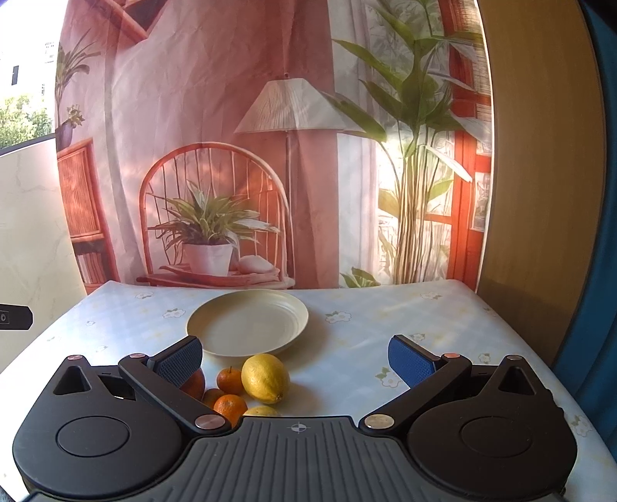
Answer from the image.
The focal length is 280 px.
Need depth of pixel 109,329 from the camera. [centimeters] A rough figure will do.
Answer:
Approximately 46 cm.
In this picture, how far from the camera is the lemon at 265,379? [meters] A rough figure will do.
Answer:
Approximately 0.30 m.
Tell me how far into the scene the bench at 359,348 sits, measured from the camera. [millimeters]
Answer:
Approximately 403 mm.
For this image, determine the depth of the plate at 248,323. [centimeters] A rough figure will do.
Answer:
Approximately 47 cm.
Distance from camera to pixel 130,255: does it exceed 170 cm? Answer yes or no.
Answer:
No.
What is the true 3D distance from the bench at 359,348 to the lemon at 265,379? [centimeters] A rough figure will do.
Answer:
Approximately 16 cm.
